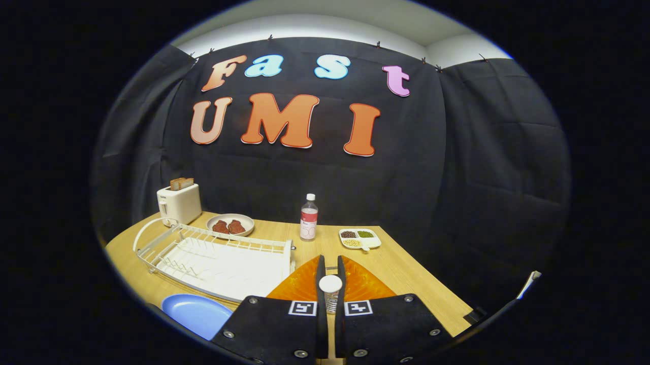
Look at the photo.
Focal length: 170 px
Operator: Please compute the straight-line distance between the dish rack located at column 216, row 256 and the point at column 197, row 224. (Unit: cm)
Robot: 25.9 cm.
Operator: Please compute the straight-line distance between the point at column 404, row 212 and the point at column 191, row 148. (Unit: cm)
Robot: 124.7 cm.
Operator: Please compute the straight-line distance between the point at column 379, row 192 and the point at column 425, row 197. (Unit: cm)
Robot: 26.7 cm.
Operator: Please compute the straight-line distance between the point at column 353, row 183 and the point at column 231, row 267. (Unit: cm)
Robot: 64.9 cm.
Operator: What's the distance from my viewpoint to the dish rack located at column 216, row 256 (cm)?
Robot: 35.7 cm.
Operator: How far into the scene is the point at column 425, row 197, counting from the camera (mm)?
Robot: 796 mm.
